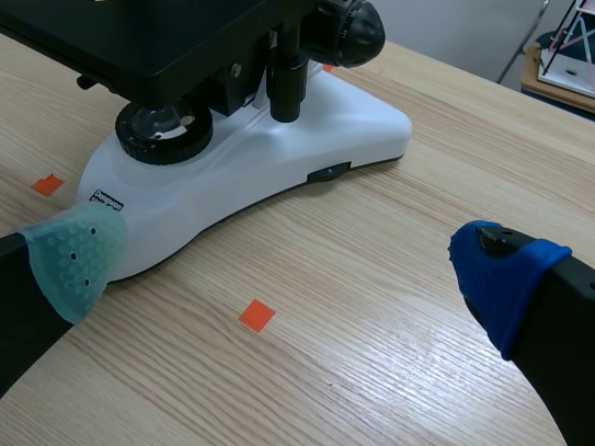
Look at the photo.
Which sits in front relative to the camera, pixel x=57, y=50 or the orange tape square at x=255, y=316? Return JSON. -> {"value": "pixel x=57, y=50"}
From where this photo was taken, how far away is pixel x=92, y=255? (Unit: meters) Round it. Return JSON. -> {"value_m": 0.10}
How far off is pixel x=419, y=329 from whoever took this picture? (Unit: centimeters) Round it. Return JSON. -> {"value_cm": 31}
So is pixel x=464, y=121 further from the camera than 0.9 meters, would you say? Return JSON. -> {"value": false}
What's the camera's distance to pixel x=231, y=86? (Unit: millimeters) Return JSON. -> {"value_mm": 297}
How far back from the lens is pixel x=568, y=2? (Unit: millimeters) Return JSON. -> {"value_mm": 1107}
